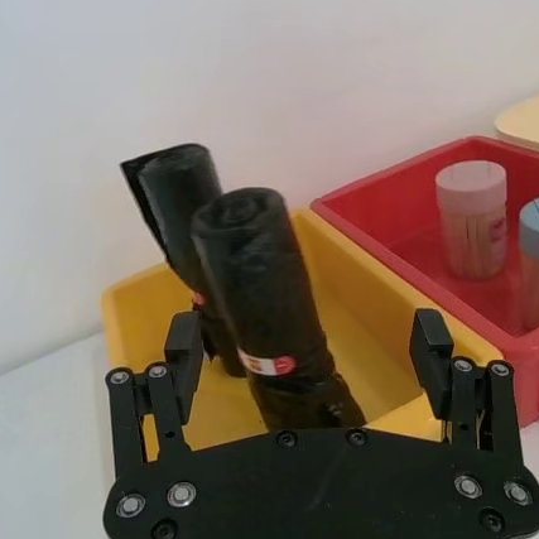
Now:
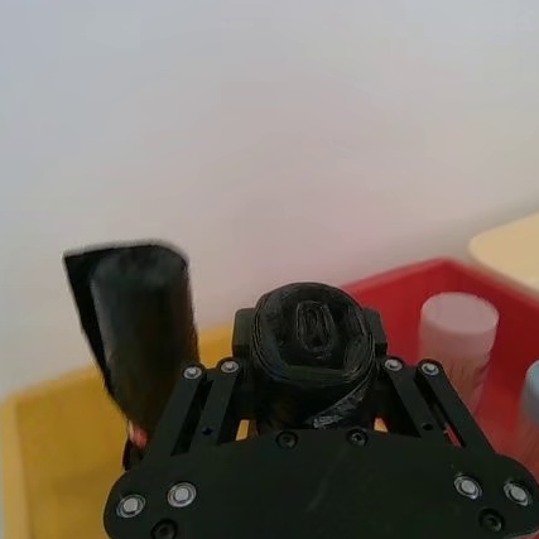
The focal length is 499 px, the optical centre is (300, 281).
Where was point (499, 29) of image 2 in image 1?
out of view
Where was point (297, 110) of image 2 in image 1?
[257, 47]
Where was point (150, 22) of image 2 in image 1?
[107, 6]
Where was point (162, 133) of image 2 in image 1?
[143, 97]
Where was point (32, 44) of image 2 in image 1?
[21, 52]
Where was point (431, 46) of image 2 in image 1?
out of view
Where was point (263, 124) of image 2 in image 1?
[229, 68]
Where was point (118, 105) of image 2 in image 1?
[100, 83]
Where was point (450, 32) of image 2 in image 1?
out of view
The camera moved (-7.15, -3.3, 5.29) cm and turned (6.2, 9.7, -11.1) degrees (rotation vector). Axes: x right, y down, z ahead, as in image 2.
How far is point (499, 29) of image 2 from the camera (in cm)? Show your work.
In image 1: out of view, so can't triangulate
Depth ~ 46.1 cm
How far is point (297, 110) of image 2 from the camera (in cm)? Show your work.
In image 1: (257, 47)
Lens distortion: small
Corrected for the turn = (257, 47) rotated by (-6.2, -9.7, 11.1) degrees = (215, 94)
Disparity in x = 215 - 297 = -82 px
Pixels from centre = 215 - 300 = -85 px
Depth = (focal length * move right - pixels from centre * move ahead) / disparity = (499 * (-7.15) - (-85) * 5.29) / (-82) = (-3567.85 - (-449.65)) / (-82) = -3118.2 / (-82) = 38.0 cm
